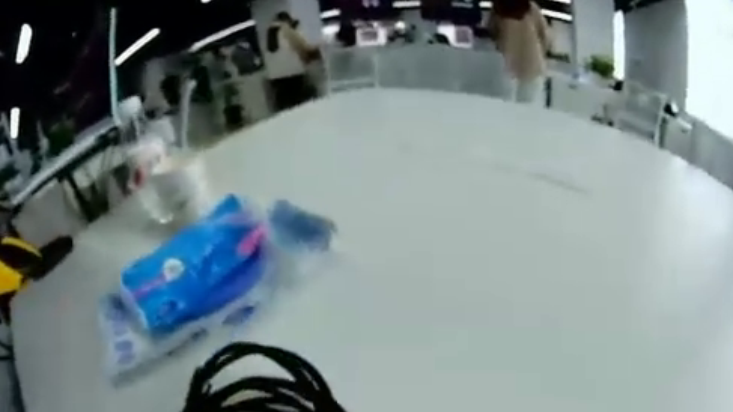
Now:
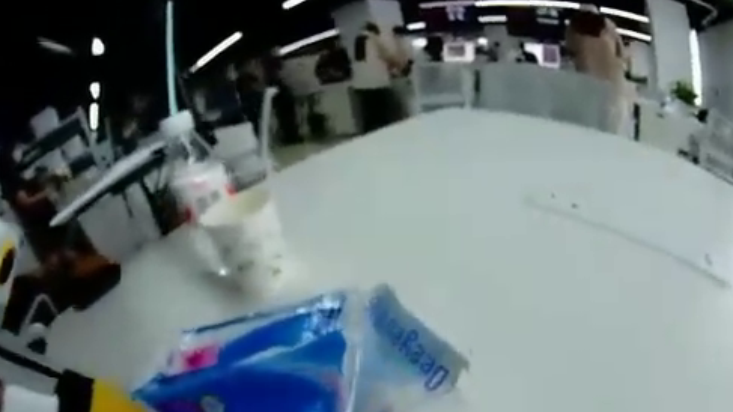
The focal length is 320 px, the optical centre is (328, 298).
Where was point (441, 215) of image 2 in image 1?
[332, 162]
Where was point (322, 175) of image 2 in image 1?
[238, 148]
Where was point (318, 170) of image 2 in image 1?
[234, 145]
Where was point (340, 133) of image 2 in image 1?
[256, 118]
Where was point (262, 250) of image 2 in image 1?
[198, 188]
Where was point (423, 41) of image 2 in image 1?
[336, 28]
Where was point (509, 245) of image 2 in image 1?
[384, 174]
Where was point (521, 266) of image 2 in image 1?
[391, 184]
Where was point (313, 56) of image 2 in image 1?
[227, 49]
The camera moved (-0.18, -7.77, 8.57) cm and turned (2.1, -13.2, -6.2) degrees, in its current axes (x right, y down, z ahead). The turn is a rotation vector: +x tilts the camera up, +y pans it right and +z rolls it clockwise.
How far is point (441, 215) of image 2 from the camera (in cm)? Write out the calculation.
Match in image 1: (332, 162)
Lens distortion: too large to triangulate
Depth by eye ≈ 32.4 cm
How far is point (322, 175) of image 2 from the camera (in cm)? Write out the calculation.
Match in image 1: (238, 148)
Lens distortion: too large to triangulate
Depth by eye ≈ 51.7 cm
